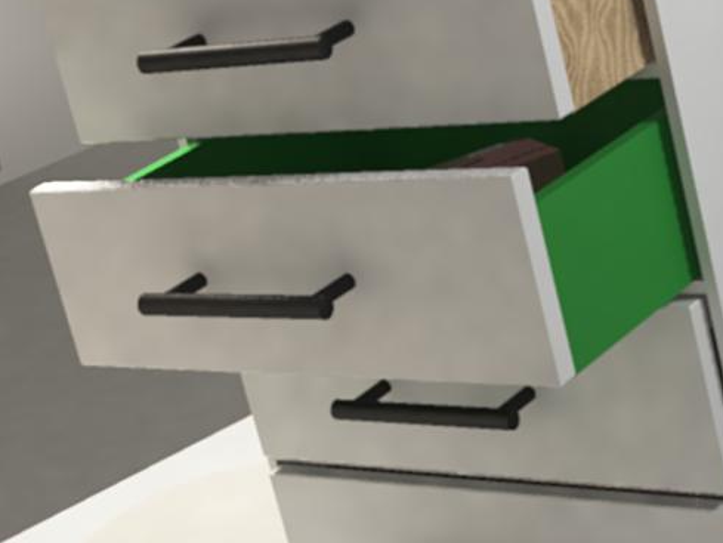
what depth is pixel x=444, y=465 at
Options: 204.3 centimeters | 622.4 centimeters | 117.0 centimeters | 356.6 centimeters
117.0 centimeters
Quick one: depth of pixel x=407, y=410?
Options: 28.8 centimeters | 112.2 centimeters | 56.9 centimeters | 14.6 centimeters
112.2 centimeters
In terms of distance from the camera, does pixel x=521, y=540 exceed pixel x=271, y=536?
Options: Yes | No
No
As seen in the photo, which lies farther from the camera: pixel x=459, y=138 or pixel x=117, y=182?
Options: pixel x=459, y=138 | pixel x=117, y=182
pixel x=459, y=138
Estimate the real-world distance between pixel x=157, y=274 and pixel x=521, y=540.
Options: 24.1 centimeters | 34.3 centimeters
24.1 centimeters
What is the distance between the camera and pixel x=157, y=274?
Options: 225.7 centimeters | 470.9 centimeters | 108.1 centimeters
108.1 centimeters
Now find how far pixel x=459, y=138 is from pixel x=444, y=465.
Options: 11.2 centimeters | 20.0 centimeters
20.0 centimeters
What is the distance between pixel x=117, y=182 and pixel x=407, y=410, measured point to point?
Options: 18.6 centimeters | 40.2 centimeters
18.6 centimeters
